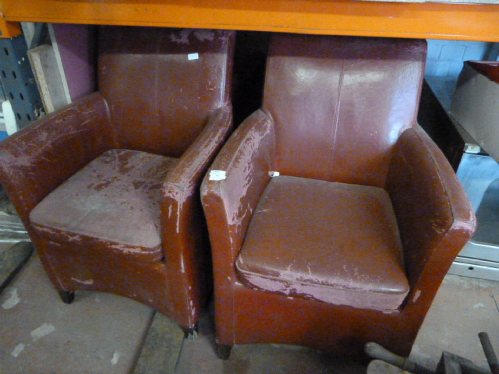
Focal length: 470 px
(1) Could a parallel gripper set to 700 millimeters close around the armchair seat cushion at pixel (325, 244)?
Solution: Yes
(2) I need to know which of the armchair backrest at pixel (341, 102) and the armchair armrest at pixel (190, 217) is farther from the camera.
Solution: The armchair backrest, I'd say.
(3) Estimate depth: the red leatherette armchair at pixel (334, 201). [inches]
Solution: About 58.8 inches from the camera.
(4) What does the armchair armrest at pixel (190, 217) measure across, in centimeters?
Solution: The armchair armrest at pixel (190, 217): about 11.7 centimeters.
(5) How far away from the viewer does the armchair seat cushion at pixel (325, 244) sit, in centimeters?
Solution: Depth: 130.7 centimeters.
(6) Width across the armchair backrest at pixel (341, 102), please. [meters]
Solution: Maybe 0.547 meters.
